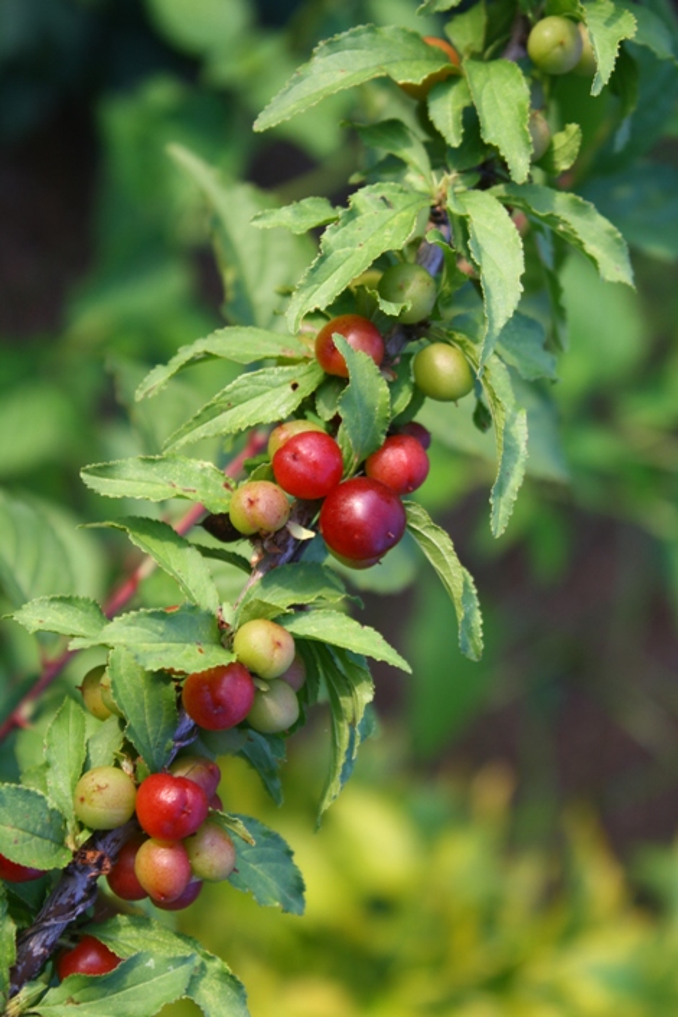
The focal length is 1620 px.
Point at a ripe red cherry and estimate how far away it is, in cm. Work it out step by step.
Location: (362, 520)
Edges: (320, 530), (404, 509)
Size in the image = √((404 - 320)² + (530 - 509)²) = 87 px
Physical size ≈ 1.4 cm
Depth = focal length × physical size / size in the image = 1620 × 1.4 / 87 = 26.1 cm
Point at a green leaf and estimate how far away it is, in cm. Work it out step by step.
Location: (354, 68)
Edges: (254, 121), (424, 42)
Size in the image = √((424 - 254)² + (121 - 42)²) = 187 px
Physical size ≈ 3.3 cm
Depth = focal length × physical size / size in the image = 1620 × 3.3 / 187 = 28.6 cm
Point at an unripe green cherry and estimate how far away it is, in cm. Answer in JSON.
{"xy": [264, 648], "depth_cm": 25.5}
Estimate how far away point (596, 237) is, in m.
0.288
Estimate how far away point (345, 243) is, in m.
0.270
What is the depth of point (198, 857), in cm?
26.0
